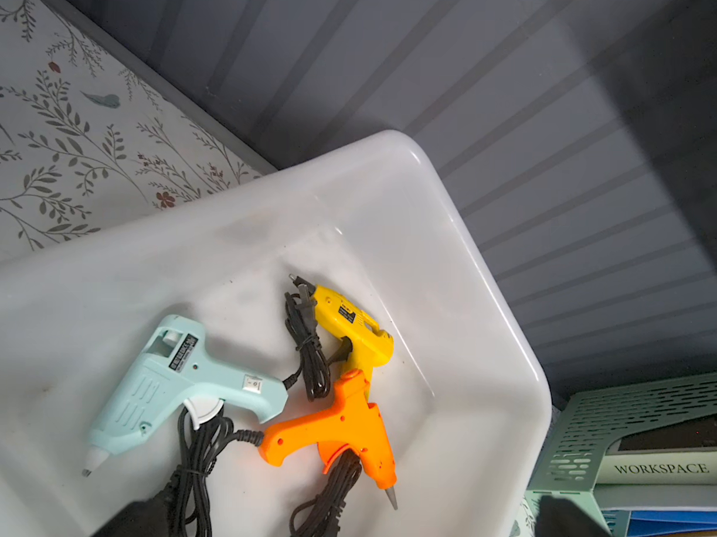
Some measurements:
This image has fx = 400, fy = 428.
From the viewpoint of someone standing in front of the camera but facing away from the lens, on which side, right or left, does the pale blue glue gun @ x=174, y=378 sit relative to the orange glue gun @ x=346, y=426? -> left
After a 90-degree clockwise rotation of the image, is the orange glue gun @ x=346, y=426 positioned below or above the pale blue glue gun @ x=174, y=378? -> below
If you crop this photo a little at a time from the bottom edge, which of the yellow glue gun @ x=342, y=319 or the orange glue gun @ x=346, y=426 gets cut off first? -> the orange glue gun
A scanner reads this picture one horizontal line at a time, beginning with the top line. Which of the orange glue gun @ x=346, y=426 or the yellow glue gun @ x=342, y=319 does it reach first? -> the yellow glue gun
